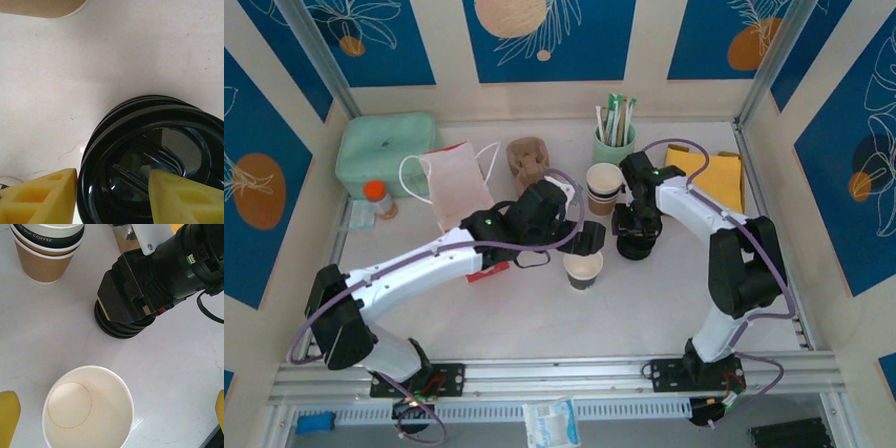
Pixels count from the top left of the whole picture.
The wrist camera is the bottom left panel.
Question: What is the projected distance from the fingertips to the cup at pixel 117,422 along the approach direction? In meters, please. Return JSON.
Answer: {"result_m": 0.071}

